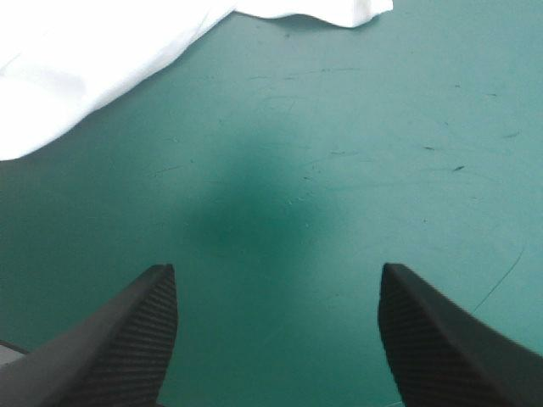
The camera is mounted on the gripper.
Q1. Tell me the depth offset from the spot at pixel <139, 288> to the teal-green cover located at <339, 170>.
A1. 117 millimetres

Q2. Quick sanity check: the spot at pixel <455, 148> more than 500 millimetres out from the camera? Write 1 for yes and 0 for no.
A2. 0

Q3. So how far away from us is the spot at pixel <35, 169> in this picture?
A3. 212 millimetres

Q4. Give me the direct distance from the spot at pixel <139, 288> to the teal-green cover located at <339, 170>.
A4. 139 millimetres

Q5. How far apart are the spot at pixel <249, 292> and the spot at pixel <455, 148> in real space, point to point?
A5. 132 millimetres

